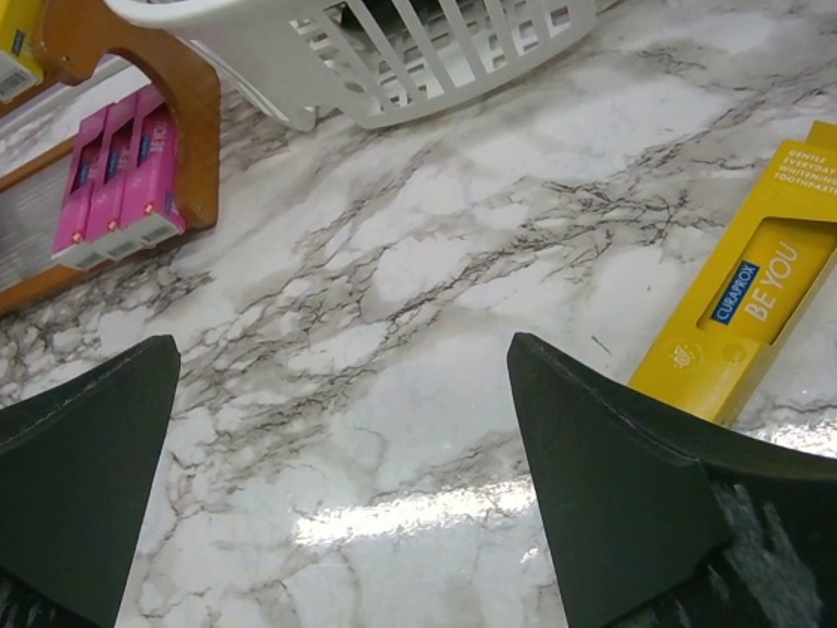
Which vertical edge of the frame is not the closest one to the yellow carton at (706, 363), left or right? Left
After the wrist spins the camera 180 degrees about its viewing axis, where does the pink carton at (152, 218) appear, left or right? Right
